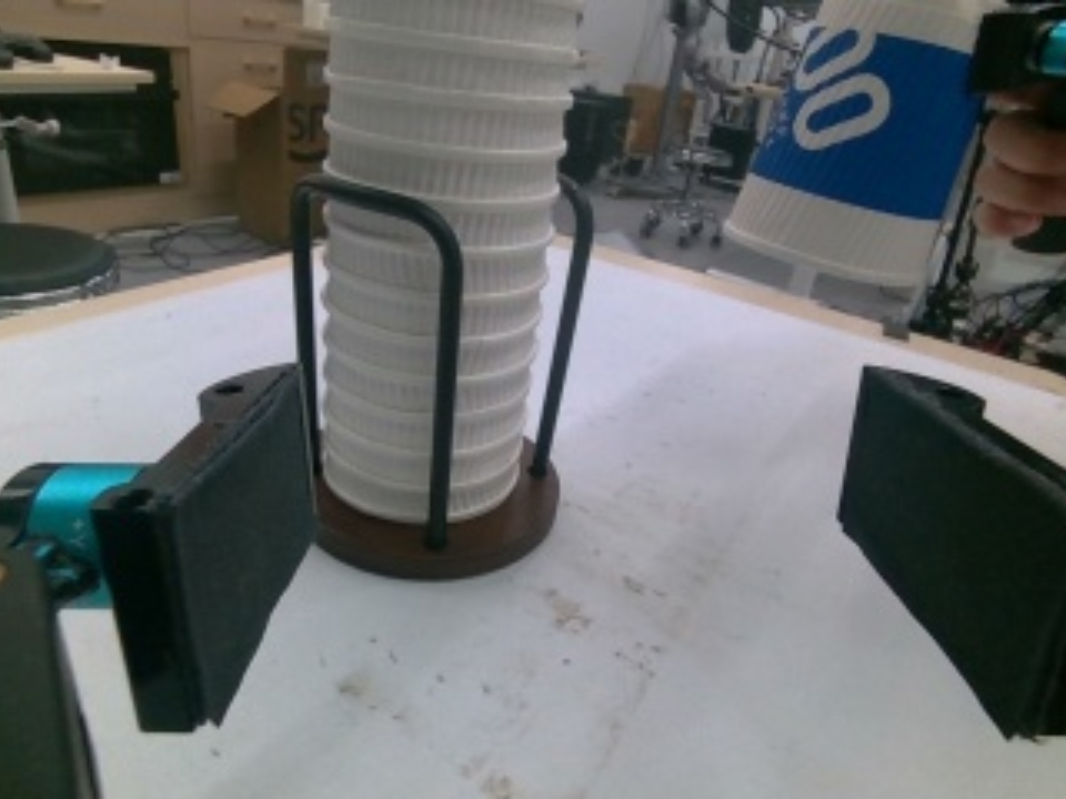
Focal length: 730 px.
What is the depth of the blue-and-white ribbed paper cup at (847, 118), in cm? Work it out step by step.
Physical span ≈ 6.3 cm
Edge pixels: (784, 97), (964, 157)
Span in pixels = √((964 - 784)² + (157 - 97)²) = 190 px
Distance from the camera = focal length × physical span / span in pixels = 730 × 6.3 / 190 = 24.2 cm
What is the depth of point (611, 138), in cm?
428.4
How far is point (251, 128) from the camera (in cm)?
248.8
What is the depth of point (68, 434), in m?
0.307
